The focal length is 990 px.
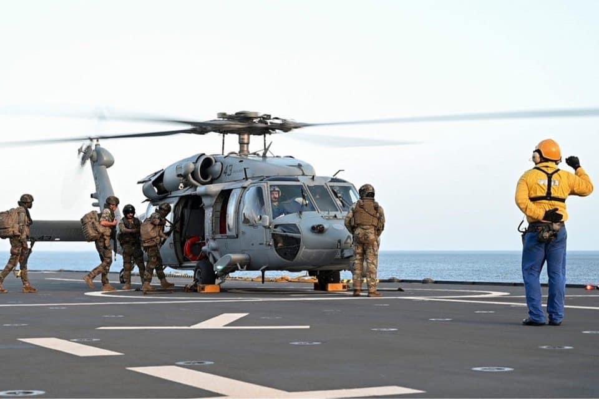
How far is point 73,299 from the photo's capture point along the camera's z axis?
1633cm

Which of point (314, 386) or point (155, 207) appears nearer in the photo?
point (314, 386)

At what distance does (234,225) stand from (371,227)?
3.41m

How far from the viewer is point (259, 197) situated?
1886cm

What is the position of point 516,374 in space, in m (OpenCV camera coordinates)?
(1.41, 1.14, 6.43)

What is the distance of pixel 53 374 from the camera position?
652cm

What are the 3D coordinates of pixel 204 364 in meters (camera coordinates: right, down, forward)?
(-0.68, 1.18, 7.08)

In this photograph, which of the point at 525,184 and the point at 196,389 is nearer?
the point at 196,389

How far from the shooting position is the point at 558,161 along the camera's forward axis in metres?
10.7

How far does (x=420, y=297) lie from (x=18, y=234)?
827 cm

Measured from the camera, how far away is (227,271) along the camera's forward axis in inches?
750

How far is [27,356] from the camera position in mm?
7551

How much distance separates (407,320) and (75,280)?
17.8 m

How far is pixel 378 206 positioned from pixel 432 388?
11.5 m

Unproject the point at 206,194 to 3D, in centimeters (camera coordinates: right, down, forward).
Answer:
(-186, -9, 1986)

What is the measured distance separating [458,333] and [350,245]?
8.88 m

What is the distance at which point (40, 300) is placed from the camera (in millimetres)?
15977

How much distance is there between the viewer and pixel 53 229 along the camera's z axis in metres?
36.0

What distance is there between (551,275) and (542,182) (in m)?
0.99

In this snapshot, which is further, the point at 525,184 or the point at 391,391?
the point at 525,184

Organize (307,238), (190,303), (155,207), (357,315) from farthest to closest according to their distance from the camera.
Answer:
(155,207)
(307,238)
(190,303)
(357,315)

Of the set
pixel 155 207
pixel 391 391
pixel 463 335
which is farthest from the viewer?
pixel 155 207

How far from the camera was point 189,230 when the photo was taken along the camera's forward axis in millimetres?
21516
